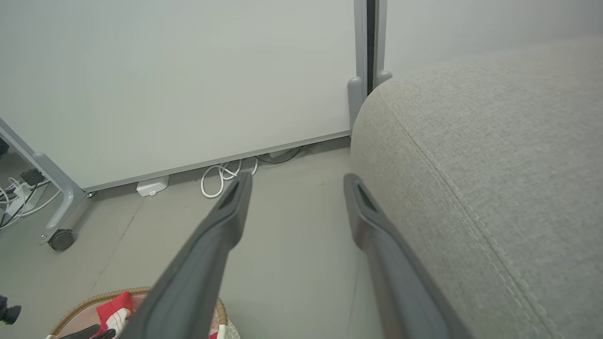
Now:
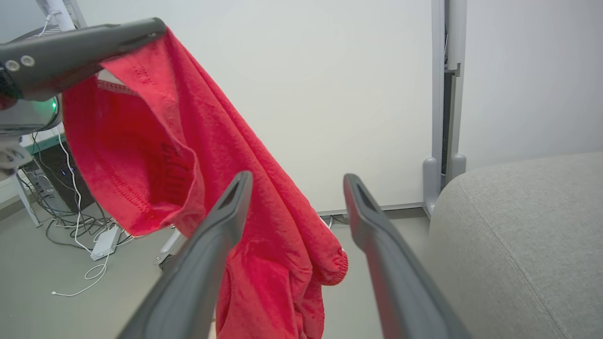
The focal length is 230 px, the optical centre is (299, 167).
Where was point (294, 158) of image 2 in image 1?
[193, 88]
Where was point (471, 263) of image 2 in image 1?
[387, 185]
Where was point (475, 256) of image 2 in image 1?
[392, 175]
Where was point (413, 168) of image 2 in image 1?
[337, 91]
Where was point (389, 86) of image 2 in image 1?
out of view
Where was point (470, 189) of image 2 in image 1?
[390, 95]
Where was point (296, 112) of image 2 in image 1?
[179, 19]
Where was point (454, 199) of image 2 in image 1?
[372, 111]
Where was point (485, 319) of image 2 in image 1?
hidden
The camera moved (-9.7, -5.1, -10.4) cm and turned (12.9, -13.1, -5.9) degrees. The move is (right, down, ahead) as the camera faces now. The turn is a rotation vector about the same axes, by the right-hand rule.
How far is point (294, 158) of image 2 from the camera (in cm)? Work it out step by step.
Match in image 1: (193, 88)
Lens distortion: small
With the camera's turn undone = (193, 88) rotated by (-12.9, 13.1, 5.9) degrees = (260, 139)
Disparity in x = 260 - 294 = -34 px
Pixels from centre = 260 - 299 = -39 px
Depth = (focal length · move right - pixels from centre · move ahead) / disparity = (230 · (-9.7) - (-39) · (-10.4)) / (-34) = (-2231 - 405.6) / (-34) = -2636.6 / (-34) = 77.5 cm
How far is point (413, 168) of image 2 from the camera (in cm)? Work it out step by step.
Match in image 1: (337, 91)
Lens distortion: small
With the camera's turn undone = (337, 91) rotated by (-12.9, 13.1, 5.9) degrees = (396, 149)
Disparity in y = 149 - 168 = -19 px
Pixels from centre = 149 - 167 = -18 px
Depth = (focal length · move down - pixels from centre · move ahead) / disparity = (230 · (-5.1) - (-18) · (-10.4)) / (-19) = (-1173 - 187.2) / (-19) = -1360.2 / (-19) = 71.6 cm
